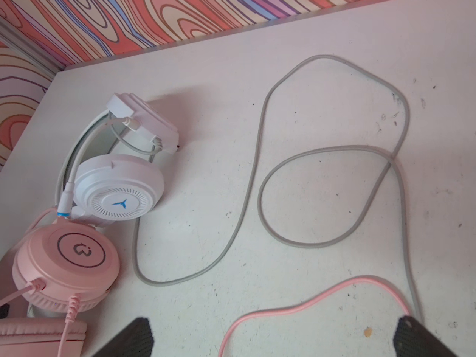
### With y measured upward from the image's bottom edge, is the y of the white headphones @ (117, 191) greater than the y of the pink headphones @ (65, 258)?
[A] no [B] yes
B

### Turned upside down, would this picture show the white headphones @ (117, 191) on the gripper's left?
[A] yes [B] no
B

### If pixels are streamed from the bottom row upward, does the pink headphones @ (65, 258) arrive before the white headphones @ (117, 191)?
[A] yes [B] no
A

